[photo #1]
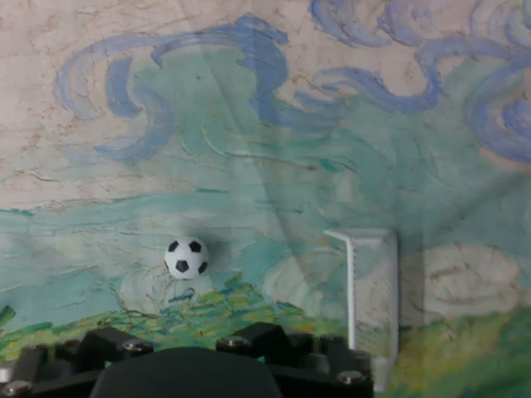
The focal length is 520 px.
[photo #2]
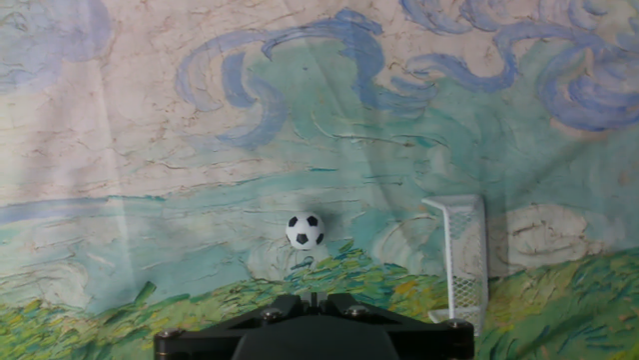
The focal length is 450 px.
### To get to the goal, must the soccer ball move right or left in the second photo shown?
right

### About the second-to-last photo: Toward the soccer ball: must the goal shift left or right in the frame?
left

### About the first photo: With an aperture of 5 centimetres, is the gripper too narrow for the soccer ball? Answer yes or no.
no

